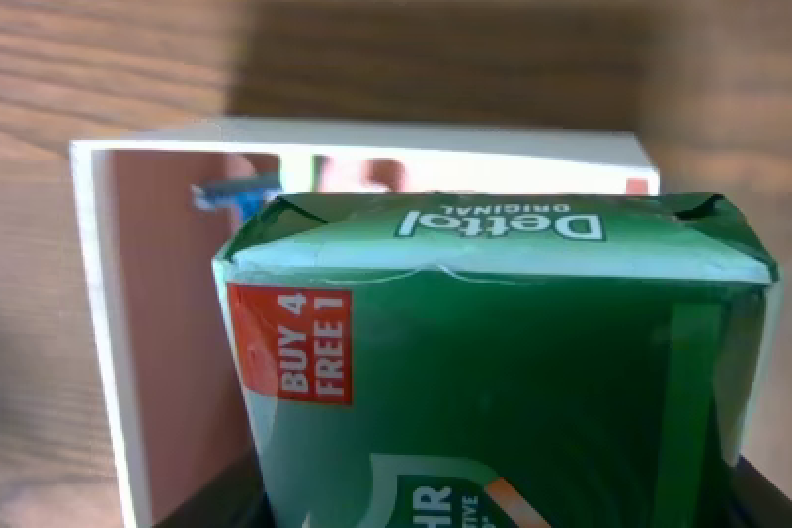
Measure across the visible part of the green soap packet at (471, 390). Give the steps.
Real size: about 5.0 cm
Opposite edges: (245, 390), (751, 390)
Size in pixels = 751 - 245 = 506 px
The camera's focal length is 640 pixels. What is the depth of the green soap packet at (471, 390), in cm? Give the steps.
Depth = focal length * real size / size in pixels = 640 * 5.0 / 506 = 6.3 cm
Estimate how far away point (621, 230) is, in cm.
6.6
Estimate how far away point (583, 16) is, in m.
0.268
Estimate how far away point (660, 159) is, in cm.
27.8
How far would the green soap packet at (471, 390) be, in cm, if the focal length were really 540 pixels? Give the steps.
Depth = focal length * real size / size in pixels = 540 * 5.0 / 506 = 5.3 cm
